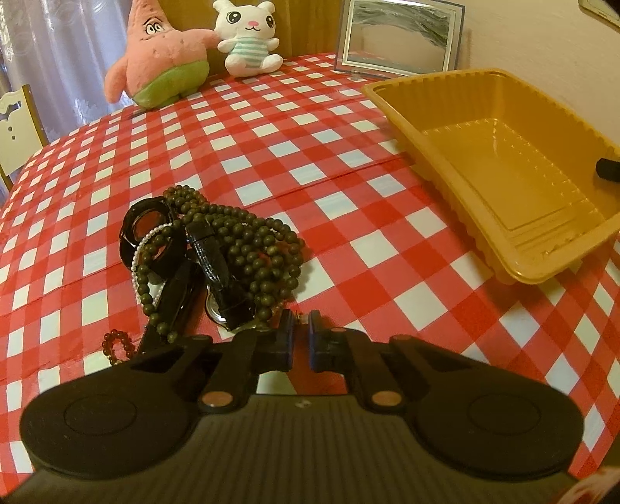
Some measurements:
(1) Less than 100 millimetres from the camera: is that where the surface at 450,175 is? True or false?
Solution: false
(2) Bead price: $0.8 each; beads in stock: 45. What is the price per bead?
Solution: $0.8 each
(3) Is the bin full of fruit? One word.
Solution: No
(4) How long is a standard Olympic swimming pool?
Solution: An Olympic swimming pool is 50 metres long.
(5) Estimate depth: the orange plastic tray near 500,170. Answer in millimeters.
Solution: 245
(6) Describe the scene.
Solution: A table with a red-and-white checked cloth holds a pile of dark green beads, black straps and other small items, with a yellow plastic bin to the right. Two plush toys and a framed picture stand at the far end. Black gripper fingers reach in from the bottom of the view.
